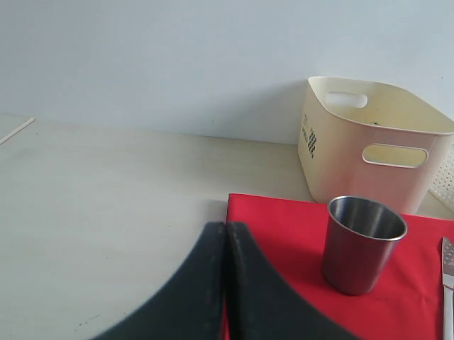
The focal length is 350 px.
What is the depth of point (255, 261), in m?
0.089
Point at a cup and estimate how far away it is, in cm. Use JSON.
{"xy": [358, 248], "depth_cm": 33.0}
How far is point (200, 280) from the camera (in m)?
0.079
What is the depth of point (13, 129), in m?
0.647
